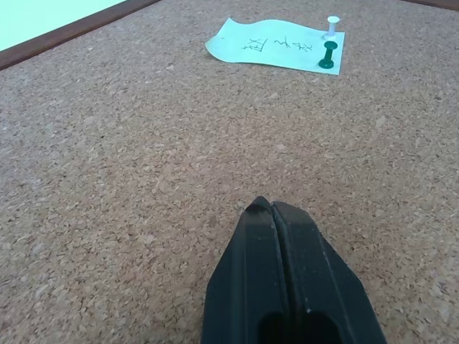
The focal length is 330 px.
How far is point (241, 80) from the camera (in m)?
0.164
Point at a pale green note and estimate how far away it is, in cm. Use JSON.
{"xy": [274, 42], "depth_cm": 18.6}
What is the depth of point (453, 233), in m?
0.102
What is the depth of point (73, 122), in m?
0.145
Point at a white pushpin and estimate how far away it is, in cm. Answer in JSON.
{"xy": [333, 21], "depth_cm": 19.3}
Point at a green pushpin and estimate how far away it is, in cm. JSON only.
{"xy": [331, 45], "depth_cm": 16.2}
